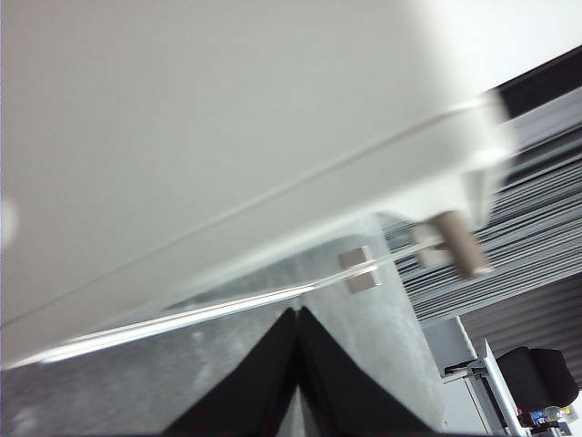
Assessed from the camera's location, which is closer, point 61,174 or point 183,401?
point 61,174

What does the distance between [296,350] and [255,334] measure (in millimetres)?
272

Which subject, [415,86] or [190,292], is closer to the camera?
[415,86]

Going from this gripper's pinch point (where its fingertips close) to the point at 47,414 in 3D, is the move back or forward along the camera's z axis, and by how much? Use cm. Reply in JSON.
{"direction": "forward", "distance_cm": 6.8}

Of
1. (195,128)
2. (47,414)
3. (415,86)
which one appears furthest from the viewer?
(47,414)

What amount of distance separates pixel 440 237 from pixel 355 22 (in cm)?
9.7

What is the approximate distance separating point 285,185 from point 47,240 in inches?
3.31

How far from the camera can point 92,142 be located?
0.13 metres

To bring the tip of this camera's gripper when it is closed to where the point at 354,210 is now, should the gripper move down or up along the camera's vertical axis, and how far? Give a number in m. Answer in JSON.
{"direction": "up", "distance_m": 0.032}

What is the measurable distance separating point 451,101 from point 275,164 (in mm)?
44

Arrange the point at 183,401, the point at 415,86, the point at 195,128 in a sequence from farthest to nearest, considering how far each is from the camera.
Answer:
the point at 183,401, the point at 195,128, the point at 415,86

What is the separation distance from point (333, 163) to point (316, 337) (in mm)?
42

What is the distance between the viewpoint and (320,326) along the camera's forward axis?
0.10 meters

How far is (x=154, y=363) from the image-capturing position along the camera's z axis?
256 millimetres

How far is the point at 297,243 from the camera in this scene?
0.351 ft

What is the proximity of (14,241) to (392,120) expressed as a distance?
0.13m

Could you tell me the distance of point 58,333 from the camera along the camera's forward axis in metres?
0.13

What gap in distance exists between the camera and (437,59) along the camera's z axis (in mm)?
95

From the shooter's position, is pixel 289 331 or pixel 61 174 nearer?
pixel 289 331

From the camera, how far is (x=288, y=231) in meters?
0.10

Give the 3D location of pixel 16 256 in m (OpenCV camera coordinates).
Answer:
(-0.094, 0.012, 0.138)

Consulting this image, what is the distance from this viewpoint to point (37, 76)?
0.14 m

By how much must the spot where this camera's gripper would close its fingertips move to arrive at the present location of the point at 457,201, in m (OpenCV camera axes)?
(0.057, -0.036, 0.027)

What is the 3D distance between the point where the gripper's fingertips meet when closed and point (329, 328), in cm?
41.2

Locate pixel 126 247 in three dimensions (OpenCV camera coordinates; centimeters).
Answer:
(-5.1, 0.8, 12.2)

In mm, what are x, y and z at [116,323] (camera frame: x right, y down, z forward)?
(-55, 32, 127)

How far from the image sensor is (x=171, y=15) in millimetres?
120
